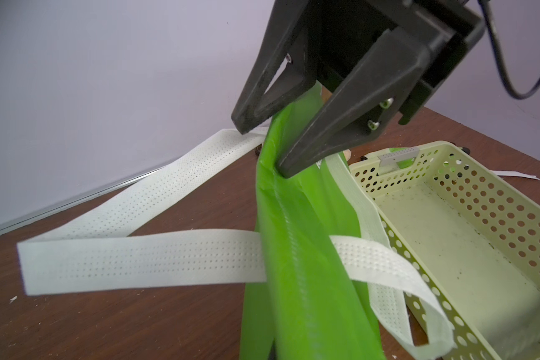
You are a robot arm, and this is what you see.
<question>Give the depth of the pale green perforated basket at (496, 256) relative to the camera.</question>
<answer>324 millimeters.</answer>
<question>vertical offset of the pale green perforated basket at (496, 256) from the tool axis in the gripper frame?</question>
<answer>Down by 127 millimeters.</answer>
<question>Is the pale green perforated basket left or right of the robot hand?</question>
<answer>Right.</answer>
